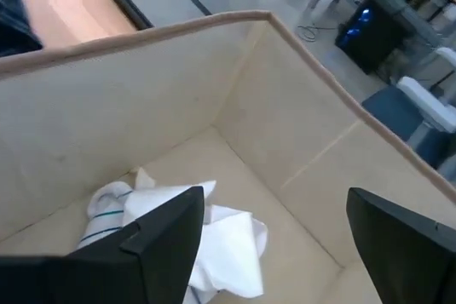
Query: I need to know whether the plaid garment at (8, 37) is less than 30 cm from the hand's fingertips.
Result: no
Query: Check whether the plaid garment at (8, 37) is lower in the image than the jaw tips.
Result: no
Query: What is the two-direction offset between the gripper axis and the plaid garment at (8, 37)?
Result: 30.8 cm to the left / 6.9 cm up
